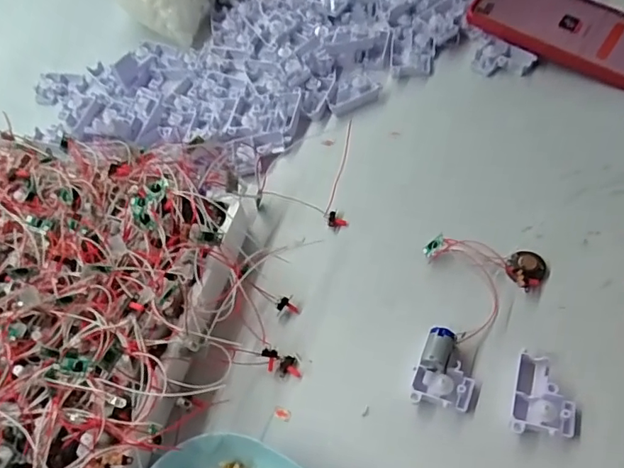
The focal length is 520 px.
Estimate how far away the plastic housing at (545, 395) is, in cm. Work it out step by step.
Edges: (545, 357), (545, 433)
Physical size ≈ 4.5 cm
Size in pixels = 433 - 357 = 76 px
Depth = focal length * physical size / size in pixels = 520 * 4.5 / 76 = 30.8 cm
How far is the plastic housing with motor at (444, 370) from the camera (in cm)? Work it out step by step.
Edges: (444, 327), (444, 407)
Physical size ≈ 5.0 cm
Size in pixels = 407 - 327 = 80 px
Depth = focal length * physical size / size in pixels = 520 * 5.0 / 80 = 32.5 cm
